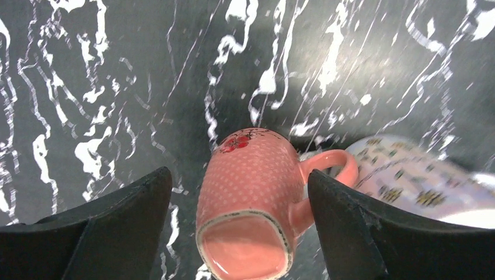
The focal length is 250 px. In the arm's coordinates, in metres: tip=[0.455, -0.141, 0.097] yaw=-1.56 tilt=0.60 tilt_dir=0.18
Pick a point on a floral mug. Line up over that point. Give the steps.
Floral mug: pixel (253, 214)
Going straight down, the gripper lands at: (238, 172)
Gap right in the image ≈ 0.011 m
Gap up in the image ≈ -0.010 m
Image right, in the arm's axes = (cos(yaw), sin(yaw)) = (cos(-1.56), sin(-1.56)) = (0.011, -1.000)
Image up, in the arm's axes = (-sin(yaw), cos(yaw)) = (1.000, 0.011)
Move = gap right · image right + gap up · image up = 0.011 · (0.011, -1.000) + (-0.010) · (1.000, 0.011) = (-0.010, -0.011) m
Target = tip + move = (0.455, -0.141) + (-0.010, -0.011) = (0.445, -0.152) m
Length of the move = √((-0.010)² + (-0.011)²) = 0.015 m
Lined up before the move (within 0.02 m)? 0.015 < 0.02, so yes
